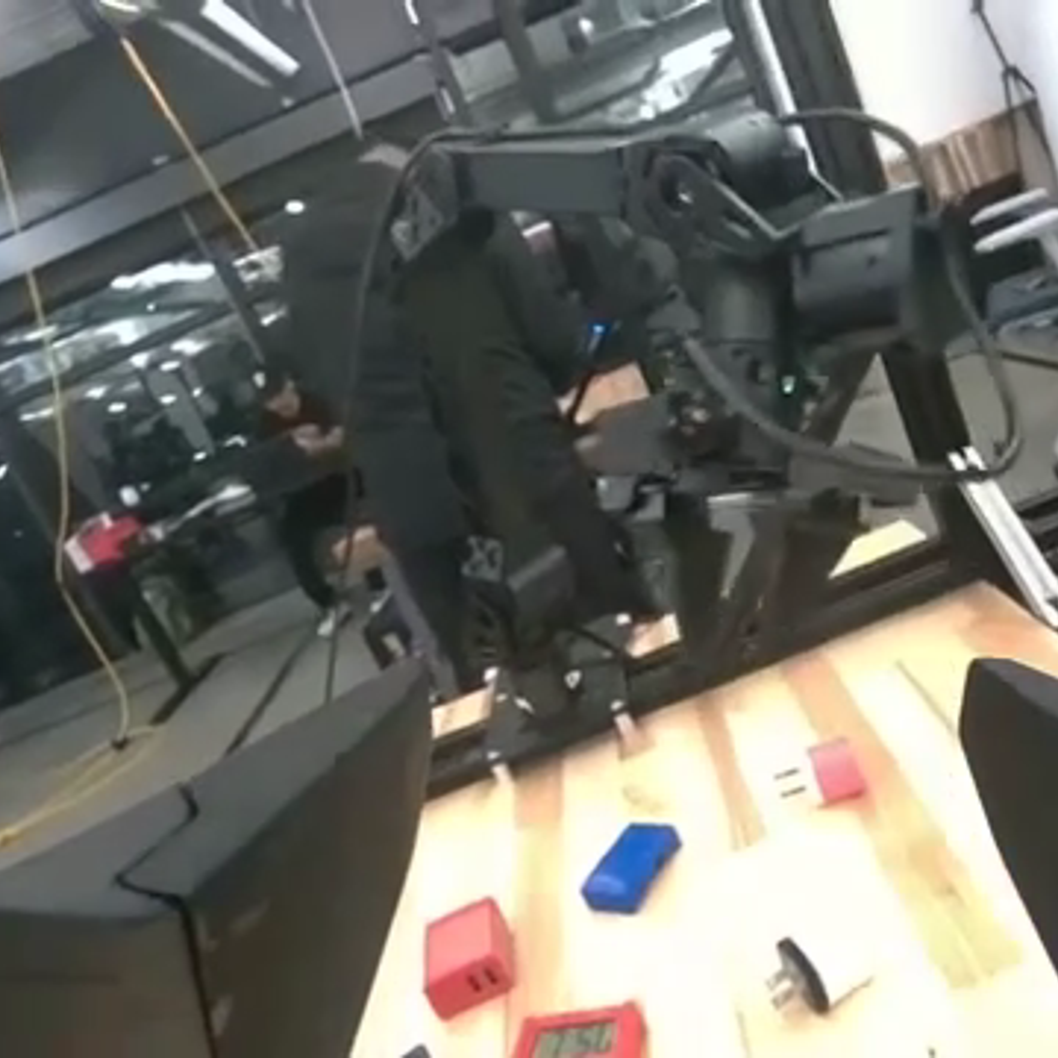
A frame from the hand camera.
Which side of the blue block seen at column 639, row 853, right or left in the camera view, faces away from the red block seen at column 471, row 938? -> right
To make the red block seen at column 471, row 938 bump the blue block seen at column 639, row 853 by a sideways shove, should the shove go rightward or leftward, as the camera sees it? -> rightward
